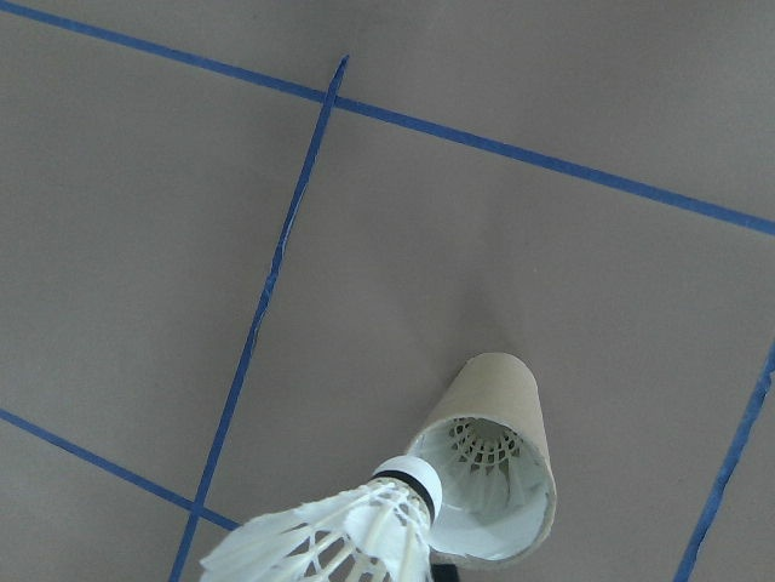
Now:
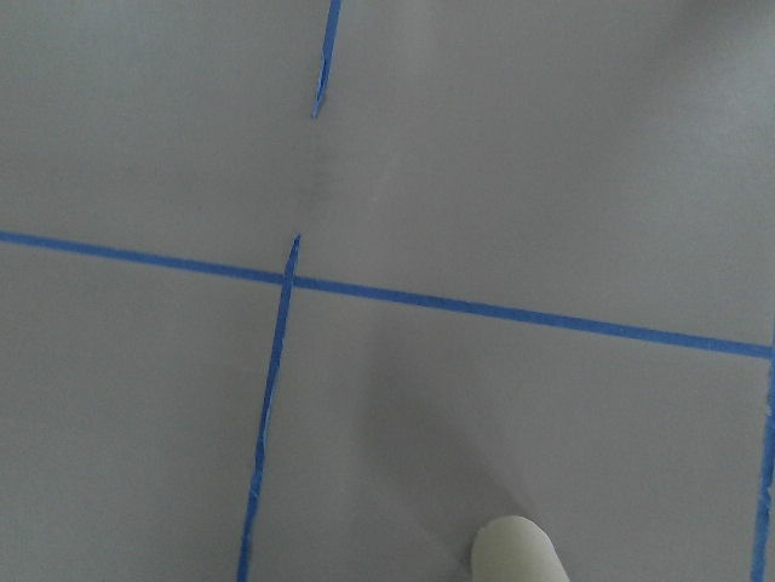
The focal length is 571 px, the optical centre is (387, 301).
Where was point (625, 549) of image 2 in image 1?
[604, 402]
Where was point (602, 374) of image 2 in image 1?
[620, 233]
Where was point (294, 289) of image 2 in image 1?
[334, 108]
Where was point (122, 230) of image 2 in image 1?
[181, 28]
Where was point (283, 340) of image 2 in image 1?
[316, 155]
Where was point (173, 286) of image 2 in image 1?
[221, 89]
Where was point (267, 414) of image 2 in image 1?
[290, 223]
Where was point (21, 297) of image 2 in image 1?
[81, 82]
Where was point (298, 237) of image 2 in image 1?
[346, 57]
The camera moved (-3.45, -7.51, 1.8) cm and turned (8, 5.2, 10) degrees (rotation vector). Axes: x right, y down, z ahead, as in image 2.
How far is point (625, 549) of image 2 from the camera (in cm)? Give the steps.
In image 1: (604, 402)
Lens distortion: small
Corrected for the turn = (604, 402) rotated by (-8, -5.2, -10) degrees = (573, 447)
Shift in y = 447 - 549 = -102 px
Pixels from centre = 447 - 301 = 146 px
Depth = (focal length * move down - pixels from centre * move ahead) / shift = (571 * (-7.51) - 146 * 1.8) / (-102) = (-4288.21 - 262.8) / (-102) = -4551.01 / (-102) = 44.6 cm
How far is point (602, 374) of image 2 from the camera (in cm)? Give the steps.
In image 1: (620, 233)
Lens distortion: small
Corrected for the turn = (620, 233) rotated by (-8, -5.2, -10) degrees = (552, 280)
Shift in y = 280 - 374 = -94 px
Pixels from centre = 280 - 301 = -21 px
Depth = (focal length * move down - pixels from centre * move ahead) / shift = (571 * (-7.51) - (-21) * 1.8) / (-94) = (-4288.21 - (-37.8)) / (-94) = -4250.41 / (-94) = 45.2 cm
